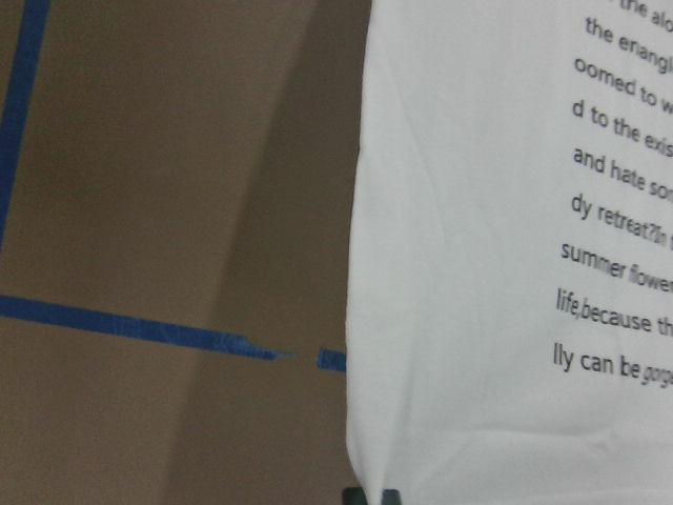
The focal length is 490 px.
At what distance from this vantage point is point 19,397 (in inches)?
8.83

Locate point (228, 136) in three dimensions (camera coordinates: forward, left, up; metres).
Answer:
(0.233, 0.052, 0.057)

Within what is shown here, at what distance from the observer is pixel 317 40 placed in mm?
237

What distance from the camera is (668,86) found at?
0.251m

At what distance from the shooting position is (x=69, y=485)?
22.9 centimetres

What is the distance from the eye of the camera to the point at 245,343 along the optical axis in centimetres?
24.0

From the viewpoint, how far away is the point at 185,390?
0.775 ft

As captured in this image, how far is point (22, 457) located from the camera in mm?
226

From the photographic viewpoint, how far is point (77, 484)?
0.751ft

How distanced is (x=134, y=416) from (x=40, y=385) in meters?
0.044

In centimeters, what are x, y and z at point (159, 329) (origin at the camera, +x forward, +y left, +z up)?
(23.3, 8.5, -3.5)

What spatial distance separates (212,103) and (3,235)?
11.2cm

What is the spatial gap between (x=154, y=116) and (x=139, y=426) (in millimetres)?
146

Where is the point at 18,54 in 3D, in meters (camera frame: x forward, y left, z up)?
(0.216, 0.142, 0.090)

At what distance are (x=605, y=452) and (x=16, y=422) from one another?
0.275 metres

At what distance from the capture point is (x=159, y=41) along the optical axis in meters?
0.226

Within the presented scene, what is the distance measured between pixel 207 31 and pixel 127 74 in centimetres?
4.2

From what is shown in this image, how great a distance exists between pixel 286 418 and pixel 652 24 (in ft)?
0.899
